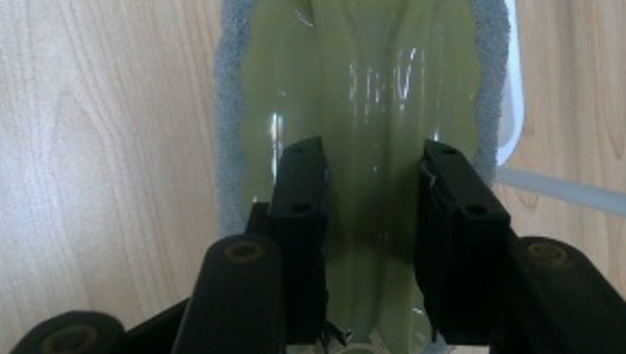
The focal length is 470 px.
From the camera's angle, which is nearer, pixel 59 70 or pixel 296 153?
pixel 296 153

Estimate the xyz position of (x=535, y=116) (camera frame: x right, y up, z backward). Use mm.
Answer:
(122, 34, -256)

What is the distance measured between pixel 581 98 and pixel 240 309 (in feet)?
0.867

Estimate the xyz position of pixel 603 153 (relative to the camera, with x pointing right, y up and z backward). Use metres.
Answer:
(0.170, 0.014, -0.272)

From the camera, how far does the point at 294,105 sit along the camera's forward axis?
101 millimetres

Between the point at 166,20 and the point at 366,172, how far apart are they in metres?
0.145

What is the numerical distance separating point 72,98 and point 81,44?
2.3 cm

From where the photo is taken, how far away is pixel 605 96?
0.871 ft

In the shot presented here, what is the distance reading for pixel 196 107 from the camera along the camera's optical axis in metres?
0.209

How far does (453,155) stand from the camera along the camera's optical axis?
0.308ft

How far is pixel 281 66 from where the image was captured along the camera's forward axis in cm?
10.0

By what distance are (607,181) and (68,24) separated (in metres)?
0.295

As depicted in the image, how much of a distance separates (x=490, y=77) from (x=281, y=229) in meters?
0.080

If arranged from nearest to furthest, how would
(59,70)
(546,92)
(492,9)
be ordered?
(492,9), (59,70), (546,92)

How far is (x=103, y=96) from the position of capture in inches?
7.82

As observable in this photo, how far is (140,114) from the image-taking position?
0.668 ft

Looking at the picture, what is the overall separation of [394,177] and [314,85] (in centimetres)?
2.5

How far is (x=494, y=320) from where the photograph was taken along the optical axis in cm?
8.0

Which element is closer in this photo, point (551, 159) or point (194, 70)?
point (194, 70)

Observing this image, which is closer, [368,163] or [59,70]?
[368,163]

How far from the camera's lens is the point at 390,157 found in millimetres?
94

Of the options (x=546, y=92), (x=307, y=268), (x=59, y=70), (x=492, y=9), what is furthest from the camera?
(x=546, y=92)

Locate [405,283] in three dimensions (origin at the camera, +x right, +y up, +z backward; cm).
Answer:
(1.9, -2.2, -9.7)
